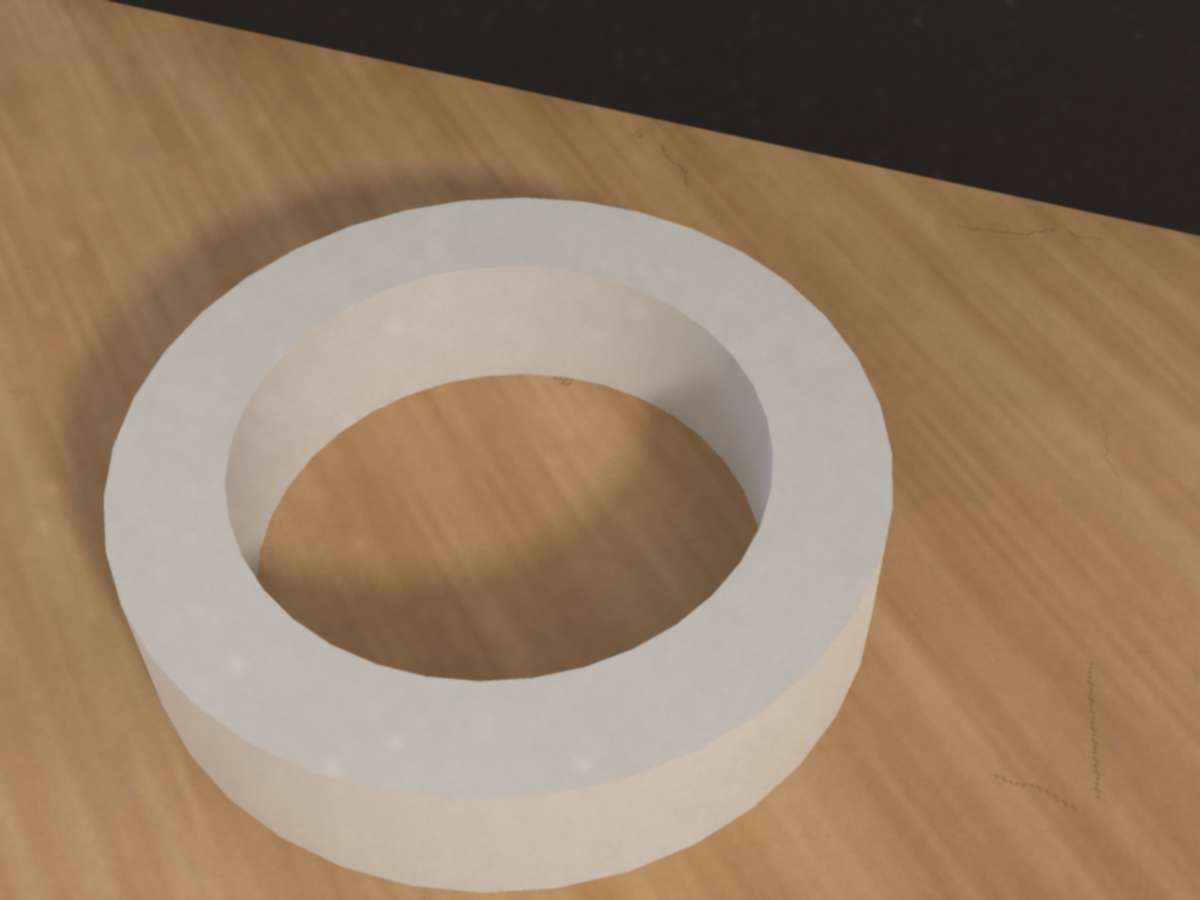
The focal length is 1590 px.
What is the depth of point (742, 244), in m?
0.29
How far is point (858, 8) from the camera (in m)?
0.28
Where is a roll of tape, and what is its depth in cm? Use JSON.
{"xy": [515, 745], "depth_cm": 19.1}
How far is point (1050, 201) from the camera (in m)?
0.29
